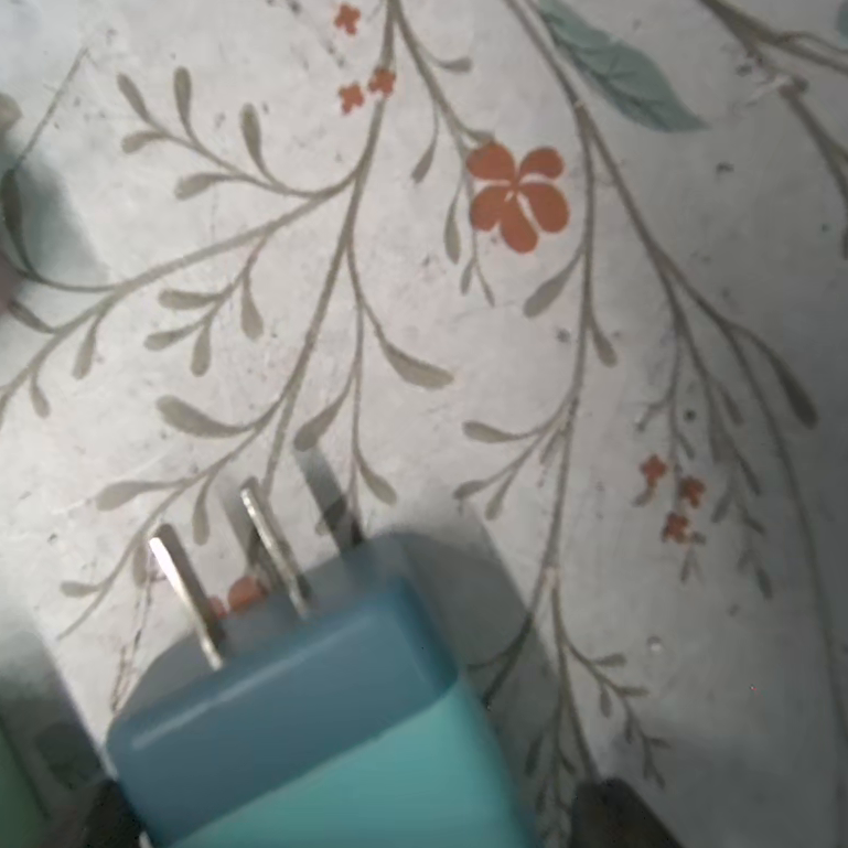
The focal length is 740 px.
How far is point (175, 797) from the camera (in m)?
0.08
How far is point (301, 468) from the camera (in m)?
0.11
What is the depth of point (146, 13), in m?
0.11
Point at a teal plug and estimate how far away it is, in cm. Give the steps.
Location: (318, 782)
Edges: (152, 845), (466, 683)
Size in pixels = sqrt((466 - 152)^2 + (845 - 683)^2) = 353 px
True size ≈ 4.0 cm
Distance = focal length * true size / size in pixels = 740 * 4.0 / 353 = 8.4 cm
